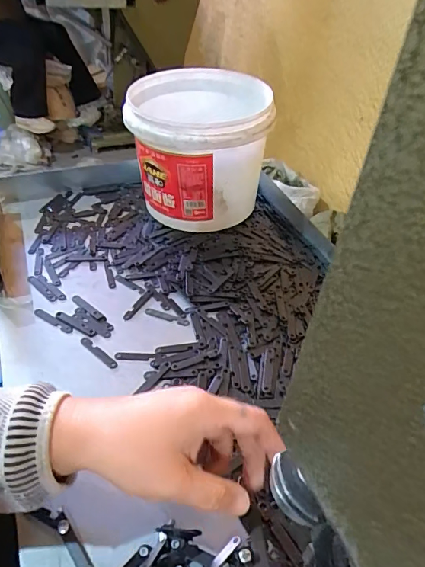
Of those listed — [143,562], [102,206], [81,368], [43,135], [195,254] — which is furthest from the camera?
[43,135]

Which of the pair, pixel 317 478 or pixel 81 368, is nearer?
pixel 317 478

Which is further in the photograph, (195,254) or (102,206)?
(102,206)

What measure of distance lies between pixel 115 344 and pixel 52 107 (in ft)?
7.172

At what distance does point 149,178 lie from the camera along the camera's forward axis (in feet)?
1.852

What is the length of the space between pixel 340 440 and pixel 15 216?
23.43 inches

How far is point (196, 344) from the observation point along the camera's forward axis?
454 mm

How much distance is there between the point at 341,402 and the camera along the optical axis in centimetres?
9.6

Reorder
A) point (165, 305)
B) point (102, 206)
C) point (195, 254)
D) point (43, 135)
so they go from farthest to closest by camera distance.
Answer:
point (43, 135) > point (102, 206) > point (195, 254) > point (165, 305)

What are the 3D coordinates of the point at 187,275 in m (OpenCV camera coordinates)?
(-0.030, -0.010, 0.529)

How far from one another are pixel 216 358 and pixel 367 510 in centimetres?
34.5

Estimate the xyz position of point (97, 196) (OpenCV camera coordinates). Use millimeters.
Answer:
(-171, -130, 650)

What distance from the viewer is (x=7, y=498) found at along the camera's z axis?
0.894ft

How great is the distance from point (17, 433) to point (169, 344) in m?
0.205

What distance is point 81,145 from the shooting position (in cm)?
232.9

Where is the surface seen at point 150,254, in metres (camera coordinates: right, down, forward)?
(-0.080, -0.038, 0.557)

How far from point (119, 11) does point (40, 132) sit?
29.83 inches

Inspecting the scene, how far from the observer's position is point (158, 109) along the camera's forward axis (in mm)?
631

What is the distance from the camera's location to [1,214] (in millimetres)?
587

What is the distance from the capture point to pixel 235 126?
1.607 feet

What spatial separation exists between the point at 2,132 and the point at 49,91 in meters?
0.325

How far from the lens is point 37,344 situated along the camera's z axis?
444 millimetres
